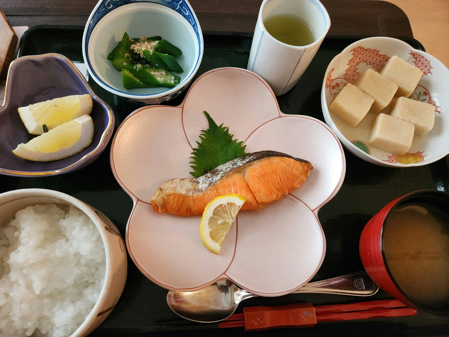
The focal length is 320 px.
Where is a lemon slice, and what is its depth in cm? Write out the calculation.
Pixel: (59, 141)
Edge pixels: (19, 156), (92, 128)
Apparent size = √((92 − 19)² + (156 − 128)²) = 78 px
True size ≈ 6.5 cm
Depth = focal length × true size ÷ apparent size = 320 × 6.5 ÷ 78 = 26.7 cm
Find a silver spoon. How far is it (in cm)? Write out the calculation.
Pixel: (231, 296)
Edge pixels: (169, 305), (373, 282)
Apparent size = √((373 − 169)² + (305 − 282)²) = 205 px
True size ≈ 17.1 cm
Depth = focal length × true size ÷ apparent size = 320 × 17.1 ÷ 205 = 26.7 cm
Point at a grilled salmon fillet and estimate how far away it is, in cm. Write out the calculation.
Pixel: (234, 179)
Edge pixels: (151, 202), (311, 165)
Apparent size = √((311 − 151)² + (202 − 165)²) = 164 px
True size ≈ 14.2 cm
Depth = focal length × true size ÷ apparent size = 320 × 14.2 ÷ 164 = 27.7 cm
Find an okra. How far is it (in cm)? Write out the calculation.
Pixel: (152, 75)
Edge pixels: (123, 68), (179, 82)
Apparent size = √((179 − 123)² + (82 − 68)²) = 58 px
True size ≈ 5.3 cm
Depth = focal length × true size ÷ apparent size = 320 × 5.3 ÷ 58 = 29.2 cm
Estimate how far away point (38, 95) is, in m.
0.29
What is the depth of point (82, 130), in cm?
26.7
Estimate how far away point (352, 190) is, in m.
0.31
